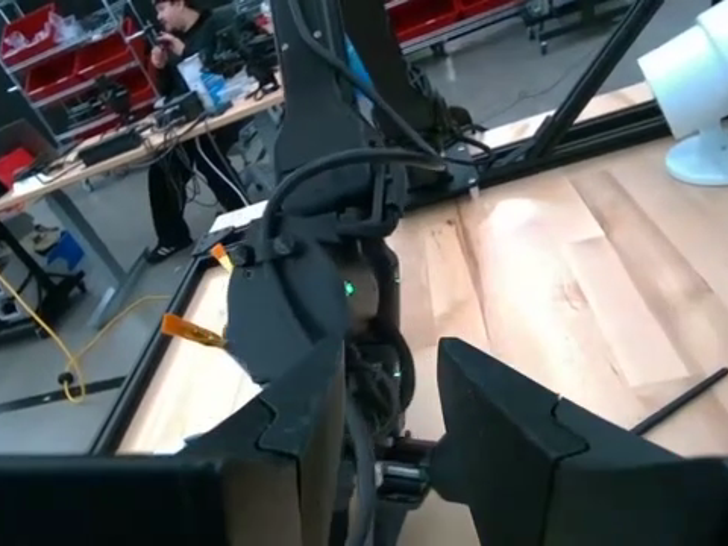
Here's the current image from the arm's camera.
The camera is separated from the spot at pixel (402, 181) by 1.0 ft.
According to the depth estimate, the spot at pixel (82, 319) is 9.1 ft from the camera.
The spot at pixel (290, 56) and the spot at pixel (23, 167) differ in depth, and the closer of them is the spot at pixel (290, 56).
